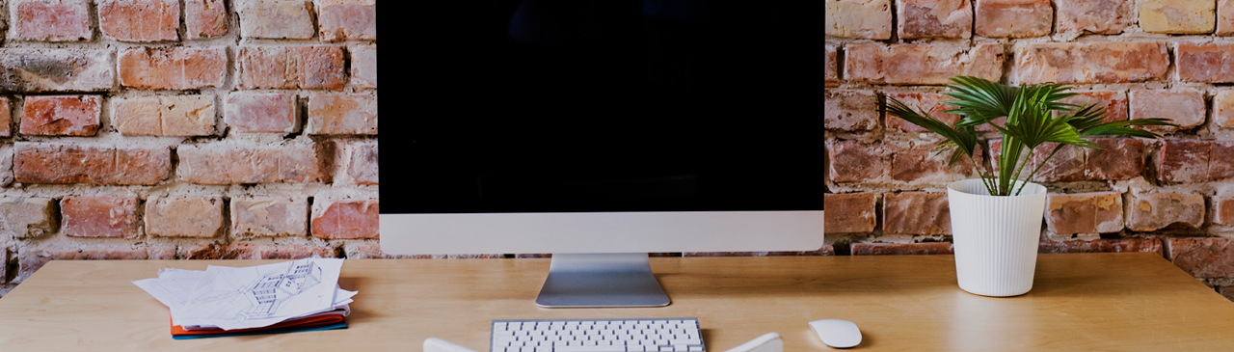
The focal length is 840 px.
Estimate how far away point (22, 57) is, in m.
1.425
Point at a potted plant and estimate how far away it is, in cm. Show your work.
Pixel: (1001, 183)
Endpoints: (974, 291), (1031, 87)
Size in the image = √((1031 - 974)² + (291 - 87)²) = 212 px
Physical size ≈ 31.0 cm
Depth = focal length × physical size / size in the image = 840 × 31.0 / 212 = 122.8 cm
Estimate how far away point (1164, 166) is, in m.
1.458
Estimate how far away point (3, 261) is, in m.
1.488
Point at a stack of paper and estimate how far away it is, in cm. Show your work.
Pixel: (252, 298)
Endpoints: (133, 283), (353, 295)
Size in the image = √((353 - 133)² + (295 - 283)²) = 220 px
Physical size ≈ 30.3 cm
Depth = focal length × physical size / size in the image = 840 × 30.3 / 220 = 115.7 cm
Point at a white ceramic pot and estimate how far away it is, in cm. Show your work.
Pixel: (995, 237)
Endpoints: (979, 179), (1000, 295)
Size in the image = √((1000 - 979)² + (295 - 179)²) = 118 px
Physical size ≈ 17.0 cm
Depth = focal length × physical size / size in the image = 840 × 17.0 / 118 = 121.0 cm
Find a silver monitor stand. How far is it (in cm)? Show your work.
Pixel: (602, 282)
Endpoints: (545, 282), (659, 283)
Size in the image = √((659 - 545)² + (283 - 282)²) = 114 px
Physical size ≈ 17.2 cm
Depth = focal length × physical size / size in the image = 840 × 17.2 / 114 = 126.7 cm
